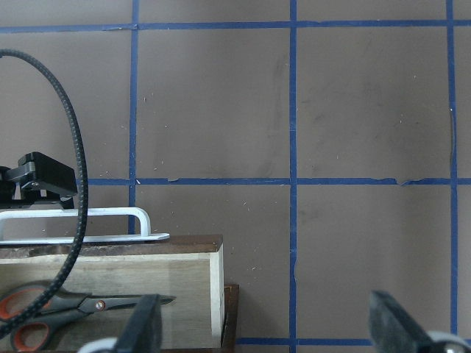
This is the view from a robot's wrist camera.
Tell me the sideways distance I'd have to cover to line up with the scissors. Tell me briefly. From here, 200mm left.
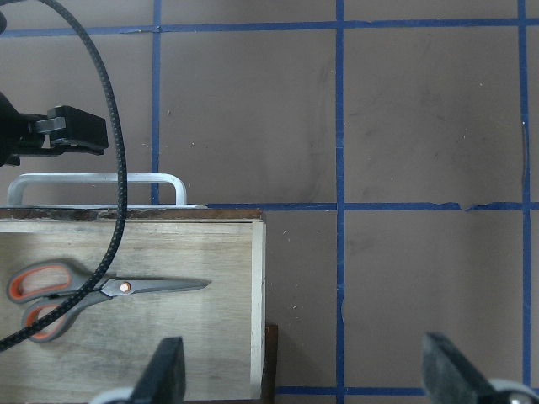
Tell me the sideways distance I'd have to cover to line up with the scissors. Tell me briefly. From here, 232mm left.
